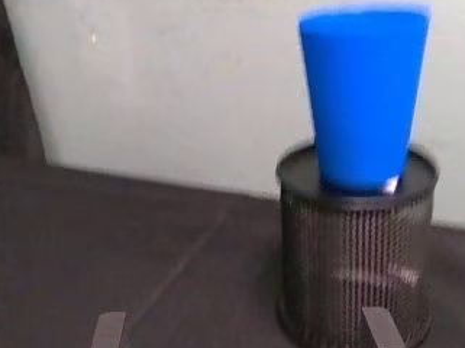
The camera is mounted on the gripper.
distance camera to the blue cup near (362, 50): 0.256 m
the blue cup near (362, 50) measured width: 0.049 m
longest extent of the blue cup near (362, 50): 0.101 m
